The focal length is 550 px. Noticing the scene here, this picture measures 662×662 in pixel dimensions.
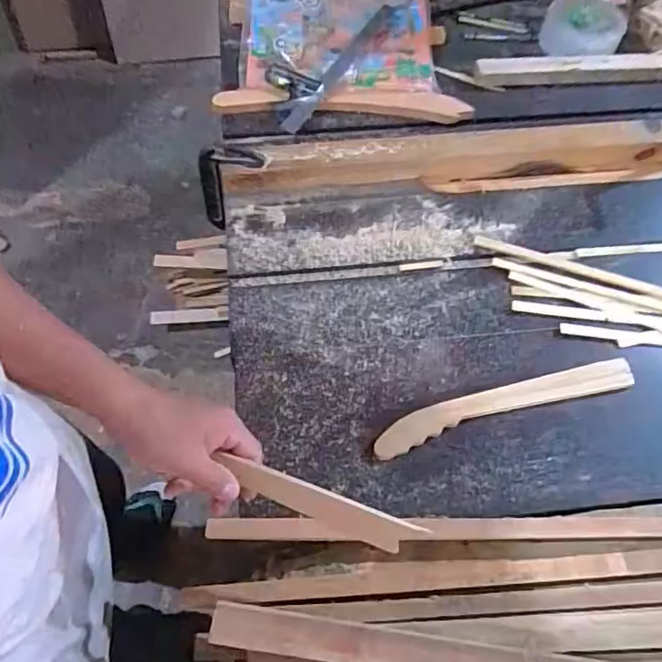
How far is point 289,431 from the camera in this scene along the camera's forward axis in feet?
2.044

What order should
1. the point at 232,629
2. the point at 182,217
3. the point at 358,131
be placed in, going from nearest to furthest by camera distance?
the point at 232,629 < the point at 358,131 < the point at 182,217

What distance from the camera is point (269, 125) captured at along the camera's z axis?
869 mm

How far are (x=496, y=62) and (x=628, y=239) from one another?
36.6cm

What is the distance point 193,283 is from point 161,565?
80.4cm

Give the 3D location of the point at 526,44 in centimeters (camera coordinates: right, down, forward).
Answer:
(34.3, -50.2, 98.5)

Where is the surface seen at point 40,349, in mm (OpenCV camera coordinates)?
(-230, 14, 436)

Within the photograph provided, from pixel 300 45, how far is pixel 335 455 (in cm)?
68.1

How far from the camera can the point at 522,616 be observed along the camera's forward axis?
0.517 m

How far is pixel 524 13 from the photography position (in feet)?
3.321

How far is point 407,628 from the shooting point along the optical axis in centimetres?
50.6

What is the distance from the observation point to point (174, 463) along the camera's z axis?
45.1cm

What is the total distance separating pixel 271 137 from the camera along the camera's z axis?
34.23 inches

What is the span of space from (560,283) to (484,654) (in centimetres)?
45.4

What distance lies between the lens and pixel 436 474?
0.599 meters

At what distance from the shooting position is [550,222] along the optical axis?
0.779 meters

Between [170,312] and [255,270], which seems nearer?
[255,270]

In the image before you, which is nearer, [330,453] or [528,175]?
[330,453]

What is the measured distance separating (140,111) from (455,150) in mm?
1772

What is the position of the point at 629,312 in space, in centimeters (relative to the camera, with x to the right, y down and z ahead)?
(37.6, -2.3, 70.3)

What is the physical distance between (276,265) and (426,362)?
0.235 metres

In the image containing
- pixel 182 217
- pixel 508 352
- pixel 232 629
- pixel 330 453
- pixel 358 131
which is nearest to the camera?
pixel 232 629
